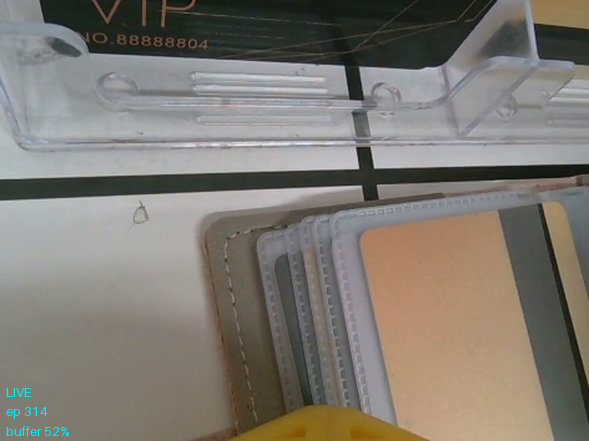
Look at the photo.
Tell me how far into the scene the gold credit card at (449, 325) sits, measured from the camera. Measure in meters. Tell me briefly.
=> The range from the camera to the gold credit card at (449, 325) is 0.099 m.
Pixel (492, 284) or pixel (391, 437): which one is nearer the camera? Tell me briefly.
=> Checking pixel (492, 284) against pixel (391, 437), the one with less depth is pixel (391, 437).
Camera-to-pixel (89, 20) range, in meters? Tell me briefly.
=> The camera is separated from pixel (89, 20) by 0.093 m.
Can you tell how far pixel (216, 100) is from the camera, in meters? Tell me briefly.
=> Relative to the camera, pixel (216, 100) sits at a depth of 0.109 m.
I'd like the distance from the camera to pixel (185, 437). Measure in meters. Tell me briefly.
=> Relative to the camera, pixel (185, 437) sits at a depth of 0.092 m.
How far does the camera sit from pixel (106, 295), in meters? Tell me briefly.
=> The z-distance from the camera to pixel (106, 295) is 0.093 m.
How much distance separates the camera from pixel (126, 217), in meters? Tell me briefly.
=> Pixel (126, 217) is at a depth of 0.098 m.
